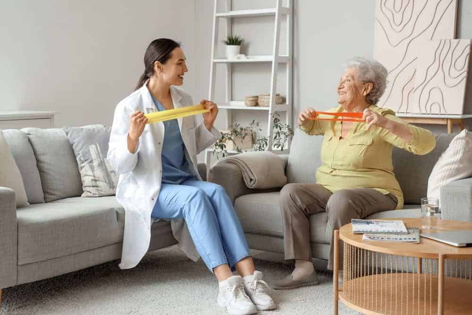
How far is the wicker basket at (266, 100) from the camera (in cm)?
562.9
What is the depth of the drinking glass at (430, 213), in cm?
259.4
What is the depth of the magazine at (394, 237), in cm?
231.4
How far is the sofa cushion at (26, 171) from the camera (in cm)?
336.1
